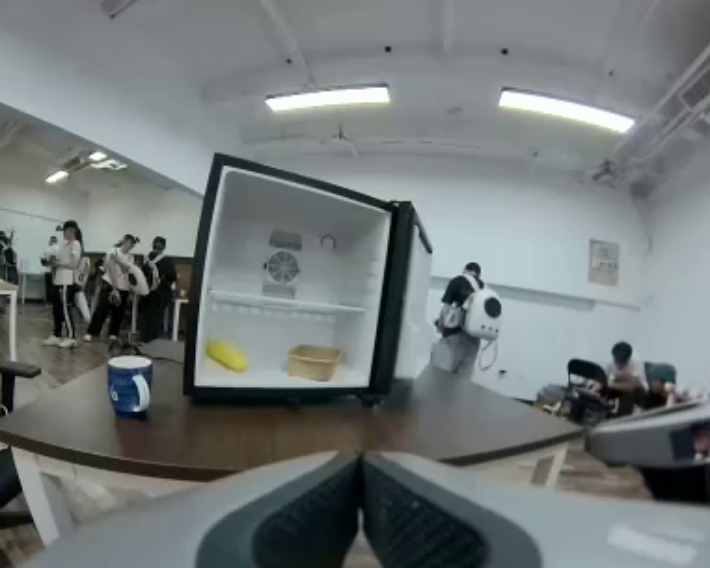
**Question:** Locate any container and estimate the distance from the camera (metres).
**Answer:** (312, 364), 0.60 metres

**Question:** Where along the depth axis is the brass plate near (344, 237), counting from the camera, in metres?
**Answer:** no brass plate in view

**Question:** I'm checking: the spot at pixel (362, 129) further than 8 metres from the camera? (Y/N)
**Answer:** N

